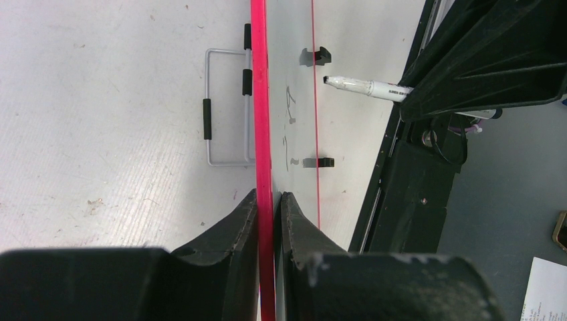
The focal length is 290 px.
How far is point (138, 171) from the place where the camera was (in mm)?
354

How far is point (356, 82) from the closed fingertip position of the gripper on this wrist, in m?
0.085

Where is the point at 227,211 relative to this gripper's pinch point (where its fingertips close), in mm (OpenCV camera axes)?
(-68, 47, 240)

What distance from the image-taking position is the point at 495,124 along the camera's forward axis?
54.1cm

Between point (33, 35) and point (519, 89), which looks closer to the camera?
point (519, 89)

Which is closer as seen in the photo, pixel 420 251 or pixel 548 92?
pixel 548 92

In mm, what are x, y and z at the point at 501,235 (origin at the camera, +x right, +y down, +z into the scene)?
(420, 135, 547)

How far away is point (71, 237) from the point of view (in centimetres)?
33.3

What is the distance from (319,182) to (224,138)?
0.499 feet

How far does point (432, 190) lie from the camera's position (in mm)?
492

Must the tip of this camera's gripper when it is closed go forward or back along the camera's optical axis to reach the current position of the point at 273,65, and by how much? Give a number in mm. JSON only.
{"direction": "back", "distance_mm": 24}

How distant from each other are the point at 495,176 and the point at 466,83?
49.1 centimetres

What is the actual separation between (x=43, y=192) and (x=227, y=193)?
8.18 inches

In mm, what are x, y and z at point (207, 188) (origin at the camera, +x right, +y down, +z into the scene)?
(-98, 31, 380)

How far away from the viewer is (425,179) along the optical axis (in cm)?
48.7

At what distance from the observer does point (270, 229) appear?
4.43 inches

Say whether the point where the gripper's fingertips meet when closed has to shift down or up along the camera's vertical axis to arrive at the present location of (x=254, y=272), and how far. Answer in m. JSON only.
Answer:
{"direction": "down", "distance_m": 0.024}

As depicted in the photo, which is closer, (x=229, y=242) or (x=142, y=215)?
(x=229, y=242)

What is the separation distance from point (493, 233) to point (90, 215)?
0.663m

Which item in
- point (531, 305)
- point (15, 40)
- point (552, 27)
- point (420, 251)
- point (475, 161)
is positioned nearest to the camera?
point (552, 27)

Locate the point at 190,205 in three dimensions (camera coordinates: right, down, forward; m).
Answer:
(-0.118, 0.054, 0.374)

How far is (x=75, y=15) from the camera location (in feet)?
1.089

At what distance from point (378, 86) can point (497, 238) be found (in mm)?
547

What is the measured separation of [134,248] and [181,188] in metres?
0.354

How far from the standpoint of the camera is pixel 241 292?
7.7cm

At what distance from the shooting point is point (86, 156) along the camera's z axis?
0.337m

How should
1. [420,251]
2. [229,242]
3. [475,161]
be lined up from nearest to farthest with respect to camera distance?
1. [229,242]
2. [420,251]
3. [475,161]
